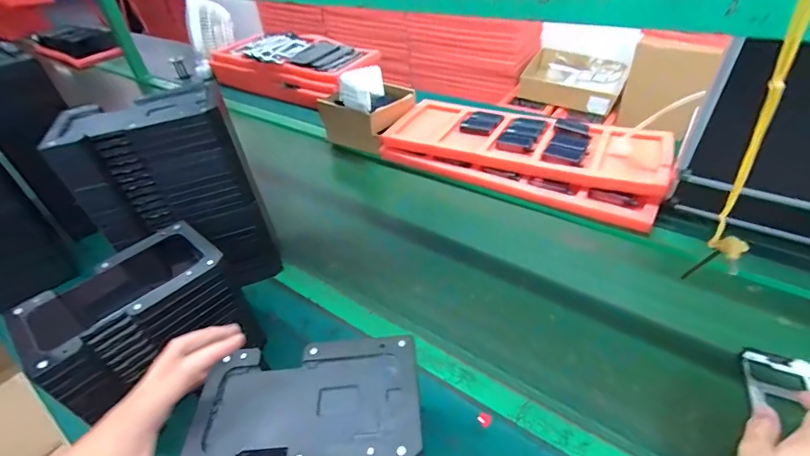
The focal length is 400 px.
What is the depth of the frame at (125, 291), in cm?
41.4
